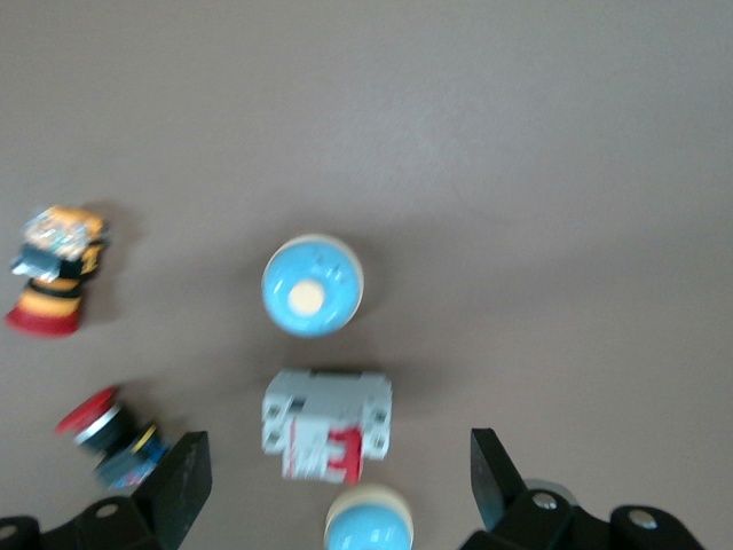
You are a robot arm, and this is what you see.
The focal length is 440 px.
how much do we shift the wrist sideways to center the fingers on the white breaker
=> Roughly 1.2 cm left for the white breaker.
distance left right from fingers to the red-capped button at pixel <83, 417>?
=> 17.0 cm left to line up with the red-capped button at pixel <83, 417>.
